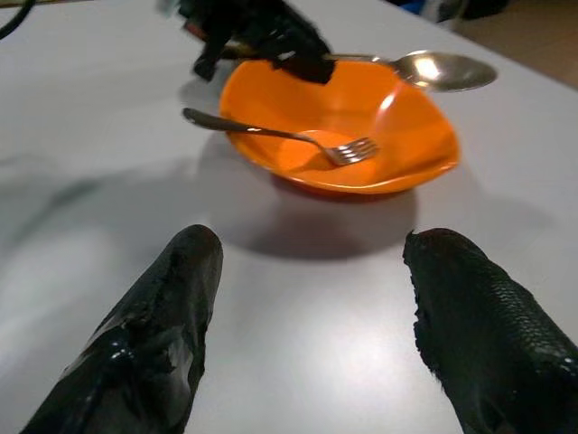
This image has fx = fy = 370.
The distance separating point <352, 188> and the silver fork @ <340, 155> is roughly 9.6 centimeters.
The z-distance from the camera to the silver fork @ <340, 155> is 32.1 centimeters.
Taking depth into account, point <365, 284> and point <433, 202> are 10.8 centimeters apart.
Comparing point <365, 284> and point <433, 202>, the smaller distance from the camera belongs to point <365, 284>.
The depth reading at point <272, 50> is 25.1 centimeters.
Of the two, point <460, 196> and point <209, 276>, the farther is point <460, 196>.
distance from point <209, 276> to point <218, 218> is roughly 18.8 centimeters
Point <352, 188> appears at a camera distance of 23.2 centimeters.
